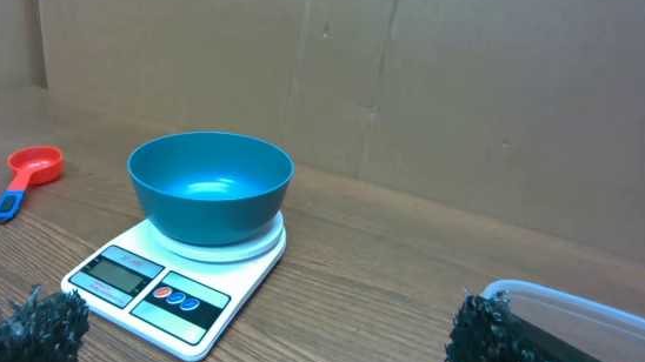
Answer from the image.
width of the blue bowl	13.8 cm.
depth at the blue bowl	47.2 cm.
the white scale distance from lens	33.7 cm.
